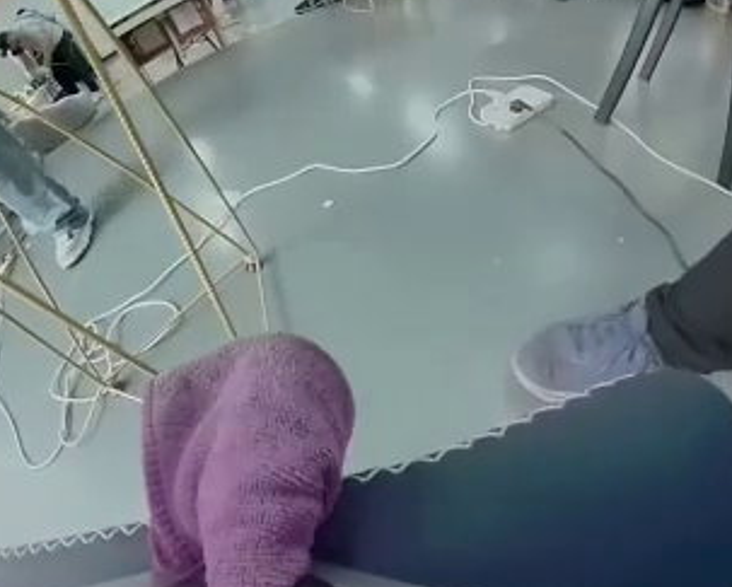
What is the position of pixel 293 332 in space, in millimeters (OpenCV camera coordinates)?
(-128, 68, 653)

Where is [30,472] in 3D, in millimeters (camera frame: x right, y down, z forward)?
(-712, 366, 494)

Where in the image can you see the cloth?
(250, 496)

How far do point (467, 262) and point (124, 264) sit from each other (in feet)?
2.778

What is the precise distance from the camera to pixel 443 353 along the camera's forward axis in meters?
0.599

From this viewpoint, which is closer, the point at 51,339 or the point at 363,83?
the point at 51,339

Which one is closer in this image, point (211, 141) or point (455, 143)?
point (455, 143)

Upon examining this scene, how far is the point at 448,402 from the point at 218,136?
1142 millimetres

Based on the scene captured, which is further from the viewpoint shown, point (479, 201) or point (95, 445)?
point (479, 201)

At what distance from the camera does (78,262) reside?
0.928 meters

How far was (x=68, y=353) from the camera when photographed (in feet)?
2.262

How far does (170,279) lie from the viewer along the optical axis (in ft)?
2.596

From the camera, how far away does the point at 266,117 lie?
1.199 m

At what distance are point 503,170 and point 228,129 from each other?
892 millimetres

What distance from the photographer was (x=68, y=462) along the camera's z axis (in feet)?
1.668

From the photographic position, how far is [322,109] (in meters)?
1.148

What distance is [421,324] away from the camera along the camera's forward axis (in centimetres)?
63.6

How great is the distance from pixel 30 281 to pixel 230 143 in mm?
854
